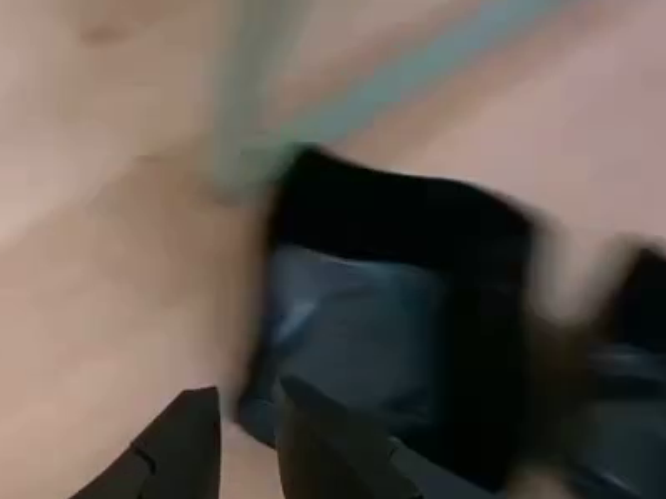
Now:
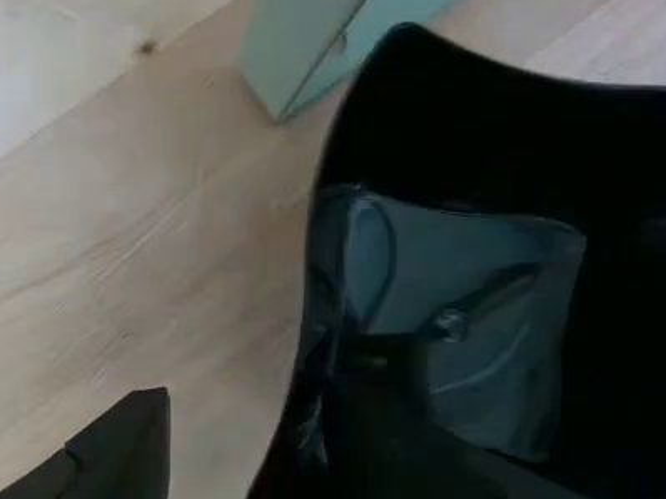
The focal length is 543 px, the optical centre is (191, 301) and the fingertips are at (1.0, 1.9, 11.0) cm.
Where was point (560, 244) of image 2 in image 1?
[420, 283]
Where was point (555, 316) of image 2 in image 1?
[423, 332]
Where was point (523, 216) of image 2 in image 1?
[395, 263]
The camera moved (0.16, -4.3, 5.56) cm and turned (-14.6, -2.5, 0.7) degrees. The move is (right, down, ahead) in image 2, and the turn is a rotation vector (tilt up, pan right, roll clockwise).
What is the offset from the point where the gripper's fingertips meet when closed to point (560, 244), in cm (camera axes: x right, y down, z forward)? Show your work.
In image 1: (420, 283)
Lens distortion: small
Corrected for the turn = (420, 283) rotated by (14.6, 2.5, -0.7) degrees = (458, 135)
Disparity in y = 135 − 244 = -109 px
Pixels from centre = 135 − 301 = -166 px
Depth = (focal length × move down − pixels from centre × move ahead) ÷ disparity = (543 × (-4.3) − (-166) × 5.56) ÷ (-109) = (-2334.9 − (-922.96)) ÷ (-109) = -1411.94 ÷ (-109) = 13.0 cm
Right of the camera = (x − centre x) × depth ÷ focal length = (560 − 191) × 13.0 ÷ 543 = 8.8 cm
Down from the camera = (y − centre y) × depth ÷ focal length = (244 − 301) × 13.0 ÷ 543 = -1.4 cm
Offset = (right, down, depth) − fingertips = (8.8, -1.4, 13.0) − (1.0, 1.9, 11.0) = (7.8, -3.3, 2.0) cm
Would closing now pinch that exact spot? no
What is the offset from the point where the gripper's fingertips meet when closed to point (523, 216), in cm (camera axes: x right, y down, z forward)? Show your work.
In image 1: (395, 263)
Lens distortion: small
Corrected for the turn = (395, 263) rotated by (14.6, 2.5, -0.7) degrees = (433, 113)
Disparity in y = 113 − 216 = -103 px
Pixels from centre = 113 − 301 = -188 px
Depth = (focal length × move down − pixels from centre × move ahead) ÷ disparity = (543 × (-4.3) − (-188) × 5.56) ÷ (-103) = (-2334.9 − (-1045.28)) ÷ (-103) = -1289.62 ÷ (-103) = 12.5 cm
Right of the camera = (x − centre x) × depth ÷ focal length = (523 − 191) × 12.5 ÷ 543 = 7.6 cm
Down from the camera = (y − centre y) × depth ÷ focal length = (216 − 301) × 12.5 ÷ 543 = -2.0 cm
Offset = (right, down, depth) − fingertips = (7.6, -2.0, 12.5) − (1.0, 1.9, 11.0) = (6.6, -3.9, 1.5) cm
Would closing now pinch that exact spot? no
